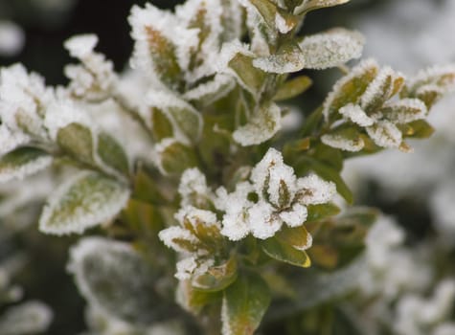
Would the green leaf at (117,280) be farther from the viewpoint than pixel (197,48)?
(A) No
(B) Yes
Answer:
B
Range to pixel (103,251)?
(A) 428 millimeters
(B) 197 millimeters
Answer:
B
Distance, the green leaf at (117,280) to pixel (197,48)?
(A) 51 millimeters
(B) 98 millimeters
Answer:
A
Camera-to-pixel (72,146) range?
(A) 93 millimeters
(B) 321 millimeters
(C) 598 millimeters
(D) 173 millimeters
Answer:
D
the camera and pixel (34,212) less than 320 millimeters apart?
(A) Yes
(B) No
Answer:
A
